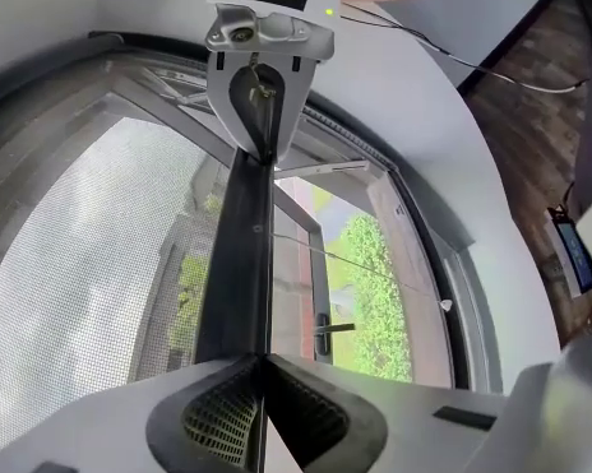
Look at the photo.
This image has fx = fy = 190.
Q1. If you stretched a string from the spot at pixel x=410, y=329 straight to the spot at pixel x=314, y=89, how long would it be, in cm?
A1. 58.2 cm

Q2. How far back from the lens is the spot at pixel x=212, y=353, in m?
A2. 0.088 m

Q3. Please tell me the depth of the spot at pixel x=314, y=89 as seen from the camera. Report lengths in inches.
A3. 16.0 in

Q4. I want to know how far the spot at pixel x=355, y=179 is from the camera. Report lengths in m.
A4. 0.594 m

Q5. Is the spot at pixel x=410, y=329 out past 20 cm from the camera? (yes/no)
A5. yes

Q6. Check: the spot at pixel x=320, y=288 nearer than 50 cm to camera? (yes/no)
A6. no

